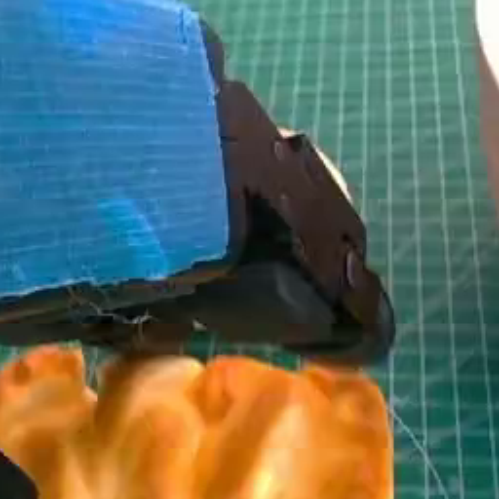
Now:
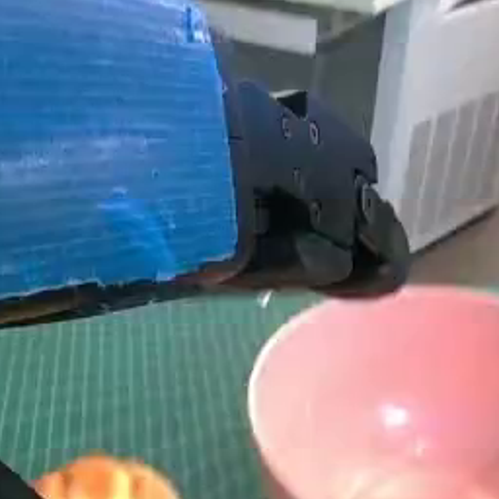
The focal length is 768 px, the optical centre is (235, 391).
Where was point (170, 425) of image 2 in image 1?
[351, 96]
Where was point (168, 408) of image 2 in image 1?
[352, 73]
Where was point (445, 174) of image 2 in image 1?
out of view
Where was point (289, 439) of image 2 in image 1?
out of view
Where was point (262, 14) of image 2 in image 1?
out of view
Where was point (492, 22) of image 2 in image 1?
out of view
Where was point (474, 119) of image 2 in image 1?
out of view
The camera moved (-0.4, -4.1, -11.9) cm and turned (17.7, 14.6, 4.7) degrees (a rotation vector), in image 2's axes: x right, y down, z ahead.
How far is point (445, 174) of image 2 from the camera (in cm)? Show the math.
Match in image 1: out of view, so can't triangulate
Depth ≈ 179.9 cm
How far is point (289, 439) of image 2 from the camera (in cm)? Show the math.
Match in image 1: out of view, so can't triangulate
Depth ≈ 36.1 cm
